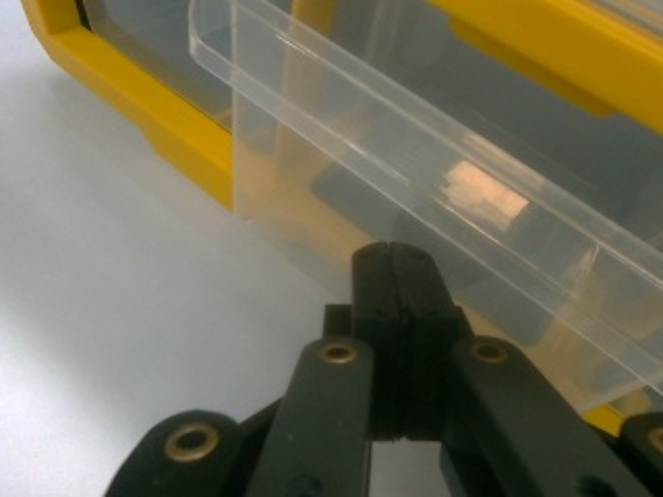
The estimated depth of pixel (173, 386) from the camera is 0.146 m.
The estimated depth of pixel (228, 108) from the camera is 0.175 m.
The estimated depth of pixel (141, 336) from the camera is 0.154 m.
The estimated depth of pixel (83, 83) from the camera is 0.201 m.
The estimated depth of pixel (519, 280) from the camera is 0.081 m.
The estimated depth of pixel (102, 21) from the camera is 0.193 m.
